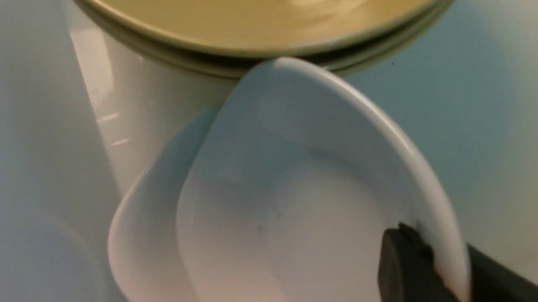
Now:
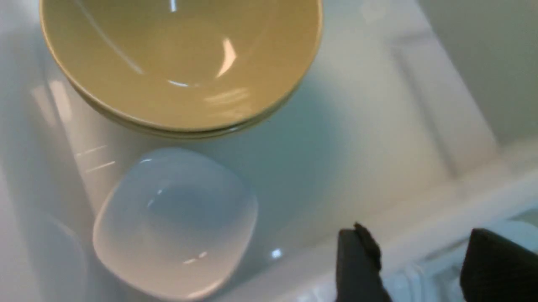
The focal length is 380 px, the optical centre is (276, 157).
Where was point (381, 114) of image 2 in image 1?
out of view
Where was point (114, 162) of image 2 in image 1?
[153, 133]
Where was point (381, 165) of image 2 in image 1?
out of view
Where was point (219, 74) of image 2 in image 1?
out of view
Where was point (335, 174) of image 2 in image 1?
[522, 155]
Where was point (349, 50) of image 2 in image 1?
out of view
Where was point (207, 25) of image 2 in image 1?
out of view
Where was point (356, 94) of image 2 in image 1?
out of view
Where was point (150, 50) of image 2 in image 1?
out of view
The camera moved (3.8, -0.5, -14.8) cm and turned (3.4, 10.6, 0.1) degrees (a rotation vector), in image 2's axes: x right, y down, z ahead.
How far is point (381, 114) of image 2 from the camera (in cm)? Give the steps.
In image 1: out of view, so can't triangulate
Depth ≈ 41.8 cm
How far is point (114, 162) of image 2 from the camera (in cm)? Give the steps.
In image 1: (153, 133)
Lens distortion: small
Without the rotation = (153, 133) rotated by (-3.4, -10.6, -0.1) degrees = (70, 155)
Parallax in x = 70 − 114 = -44 px
Pixels from centre = 70 − 276 = -206 px
Depth = (focal length × move right − pixels from centre × move ahead) ÷ parallax = (380 × 3.8 − (-206) × (-14.8)) ÷ (-44) = (1444 − 3048.8) ÷ (-44) = -1604.8 ÷ (-44) = 36.5 cm
